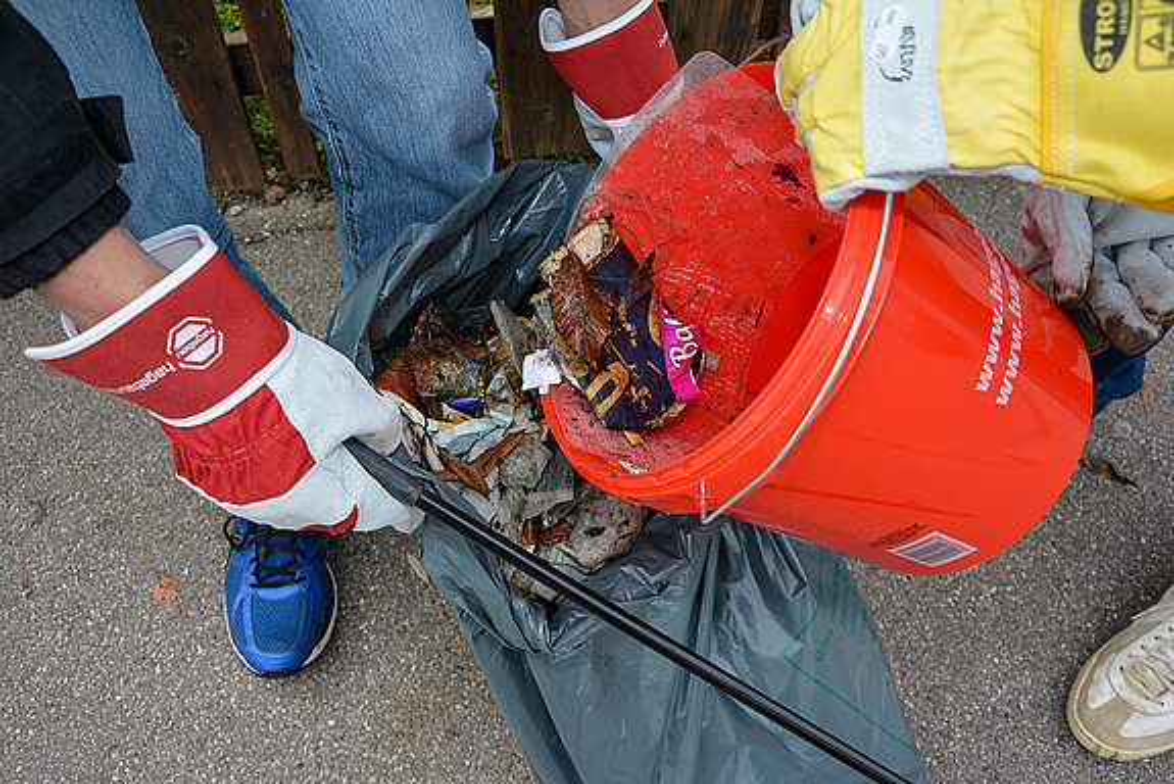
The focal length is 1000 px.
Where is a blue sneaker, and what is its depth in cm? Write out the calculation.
Location: (278, 597)
Opposite edges: (266, 525), (288, 672)
Apparent span = sqrt((288 - 266)**2 + (672 - 525)**2) = 149 px
Physical span ~ 13.5 cm
Depth = focal length * physical span / apparent span = 1000 * 13.5 / 149 = 90.6 cm
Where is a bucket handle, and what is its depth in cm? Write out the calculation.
Location: (832, 374)
Opposite edges: (709, 521), (893, 194)
Apparent span = sqrt((893 - 709)**2 + (521 - 194)**2) = 375 px
Physical span ~ 21.1 cm
Depth = focal length * physical span / apparent span = 1000 * 21.1 / 375 = 56.3 cm
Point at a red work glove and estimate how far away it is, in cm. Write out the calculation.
Location: (239, 395)
Opposite edges: (129, 305), (407, 529)
Apparent span = sqrt((407 - 129)**2 + (529 - 305)**2) = 357 px
Physical span ~ 21.8 cm
Depth = focal length * physical span / apparent span = 1000 * 21.8 / 357 = 61.1 cm
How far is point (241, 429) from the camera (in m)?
0.606
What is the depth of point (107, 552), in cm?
97.3
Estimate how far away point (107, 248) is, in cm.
55.2
